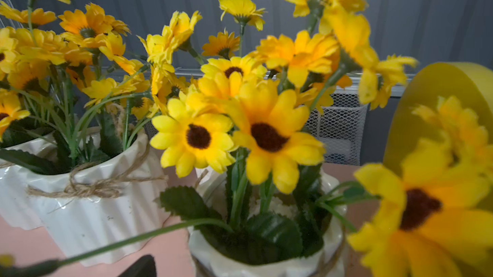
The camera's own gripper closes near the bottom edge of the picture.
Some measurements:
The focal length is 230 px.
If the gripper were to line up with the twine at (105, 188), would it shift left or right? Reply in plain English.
Hmm, left.
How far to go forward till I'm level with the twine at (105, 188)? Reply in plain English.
Something like 0.070 meters.
